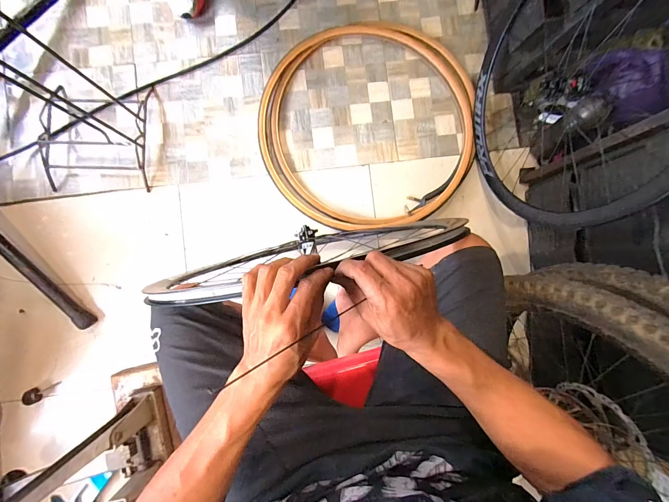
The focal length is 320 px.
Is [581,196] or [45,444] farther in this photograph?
[45,444]

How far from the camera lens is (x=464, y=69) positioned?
3.371 ft

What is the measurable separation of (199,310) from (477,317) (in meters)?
0.42

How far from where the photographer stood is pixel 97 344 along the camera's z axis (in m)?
0.95

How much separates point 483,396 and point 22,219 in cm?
125.9

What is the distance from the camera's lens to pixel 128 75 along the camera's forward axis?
0.98 metres

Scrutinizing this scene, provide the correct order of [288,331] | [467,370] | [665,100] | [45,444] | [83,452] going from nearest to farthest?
[288,331], [467,370], [83,452], [665,100], [45,444]

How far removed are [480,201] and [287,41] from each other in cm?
79.9

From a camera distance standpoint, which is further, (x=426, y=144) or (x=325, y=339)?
(x=426, y=144)

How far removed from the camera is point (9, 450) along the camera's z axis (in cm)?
90.6

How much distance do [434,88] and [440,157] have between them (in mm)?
224

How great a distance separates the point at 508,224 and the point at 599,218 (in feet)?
1.21

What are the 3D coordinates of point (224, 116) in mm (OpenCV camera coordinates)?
(-343, -420, 989)

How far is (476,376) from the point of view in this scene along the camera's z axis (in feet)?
1.12

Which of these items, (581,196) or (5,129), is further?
(5,129)

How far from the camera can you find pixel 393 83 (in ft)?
3.35

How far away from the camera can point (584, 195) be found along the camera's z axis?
78.6 centimetres

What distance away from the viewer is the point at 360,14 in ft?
3.38

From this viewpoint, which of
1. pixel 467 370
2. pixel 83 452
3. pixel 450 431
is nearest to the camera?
pixel 467 370

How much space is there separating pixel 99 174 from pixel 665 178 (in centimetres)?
137.0

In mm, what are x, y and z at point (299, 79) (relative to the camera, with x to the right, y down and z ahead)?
(-112, -546, 1004)

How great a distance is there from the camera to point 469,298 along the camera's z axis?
480 mm

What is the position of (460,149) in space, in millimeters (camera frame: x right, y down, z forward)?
(400, -322, 1007)
